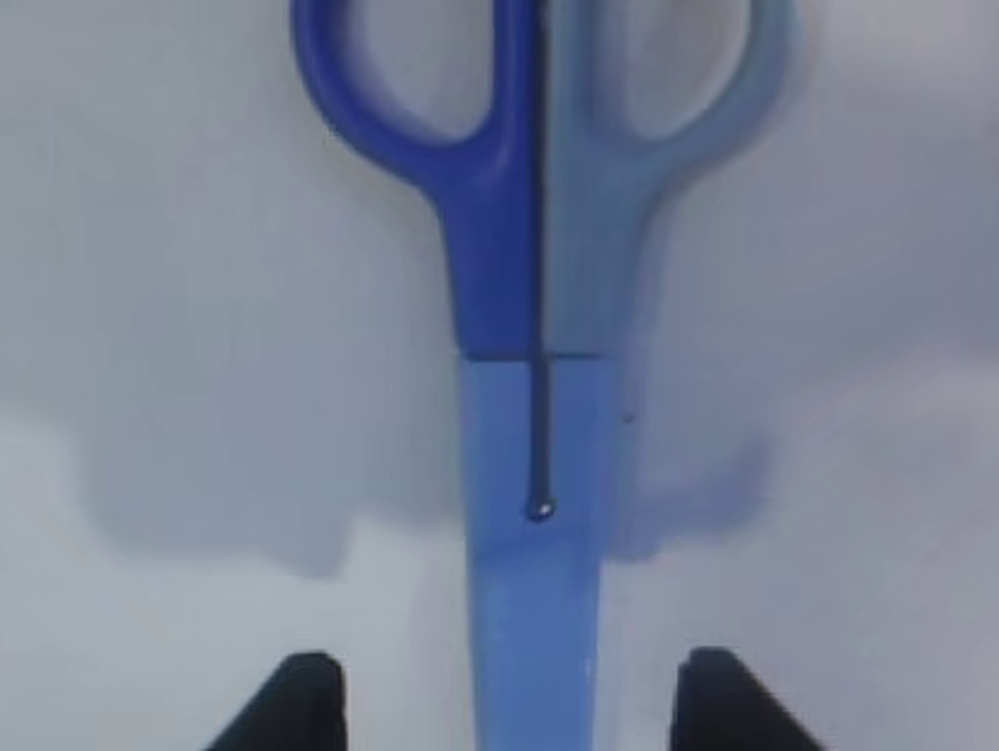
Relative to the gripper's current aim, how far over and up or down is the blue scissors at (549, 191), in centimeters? 0.4 cm to the right, then 4.8 cm up.
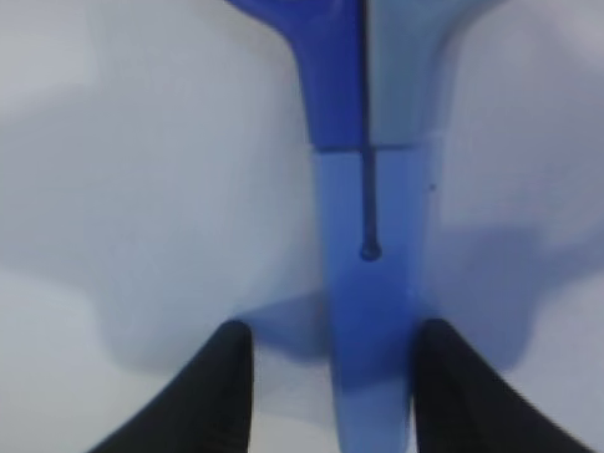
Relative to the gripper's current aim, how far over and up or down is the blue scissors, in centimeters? 0.4 cm to the right, then 6.3 cm up.
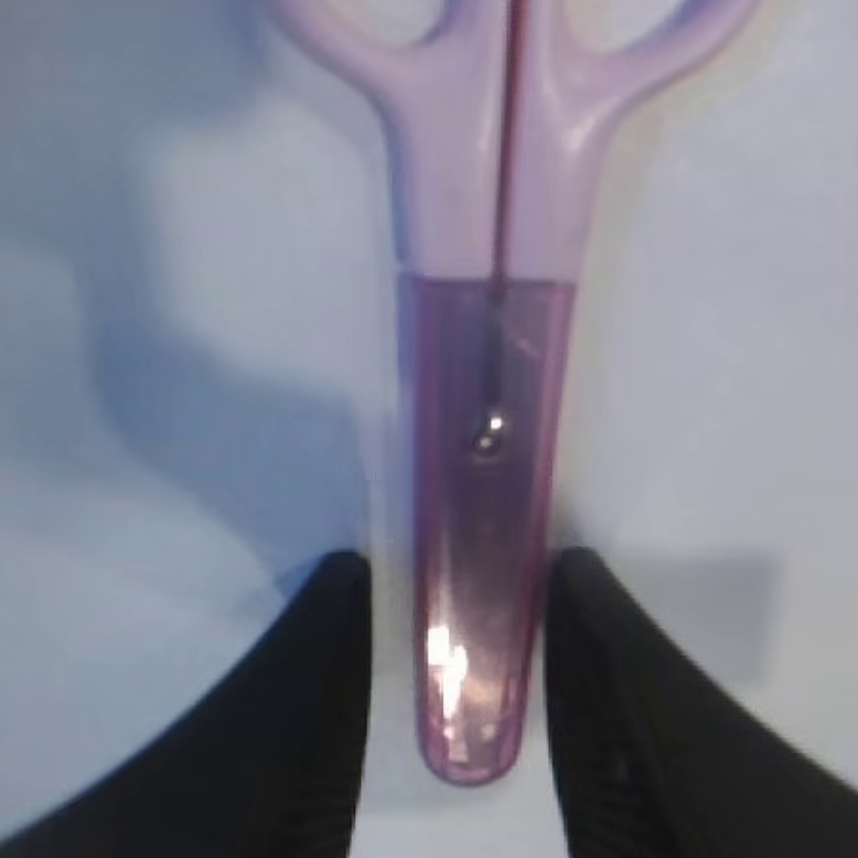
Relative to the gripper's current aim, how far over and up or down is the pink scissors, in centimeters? 0.4 cm to the right, then 6.3 cm up.
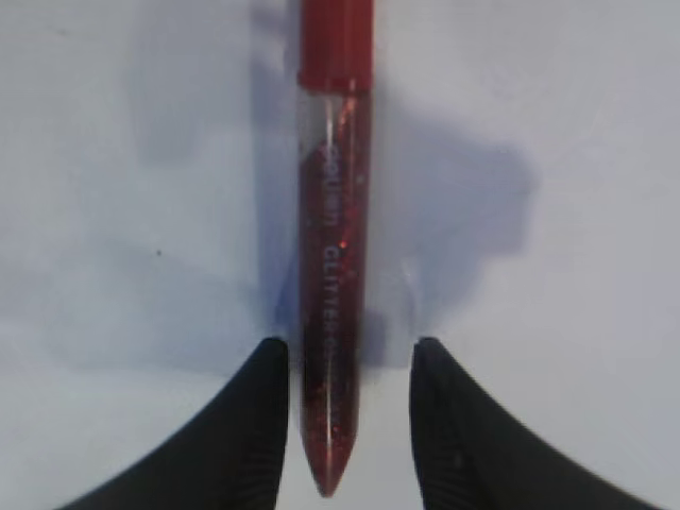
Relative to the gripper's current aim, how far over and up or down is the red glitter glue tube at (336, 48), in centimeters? 0.3 cm to the left, then 7.1 cm up.
